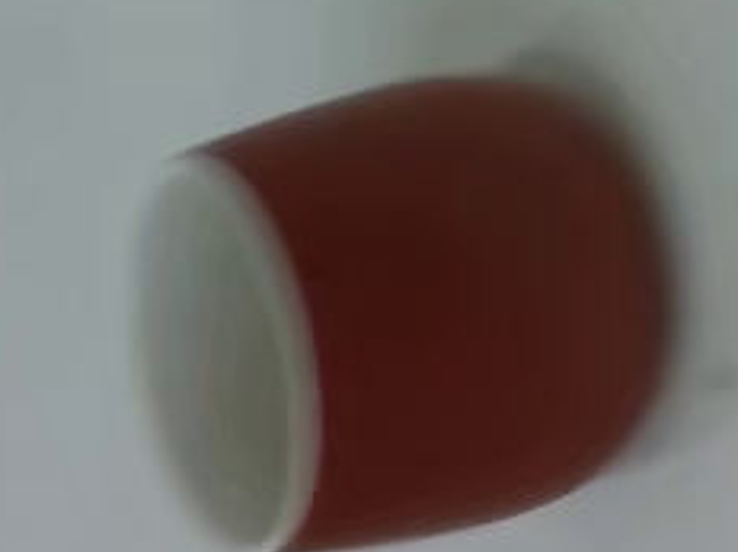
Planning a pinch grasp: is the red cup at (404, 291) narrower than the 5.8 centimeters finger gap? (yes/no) no
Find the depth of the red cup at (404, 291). In camera coordinates, the red cup at (404, 291) has a depth of 0.355 meters.
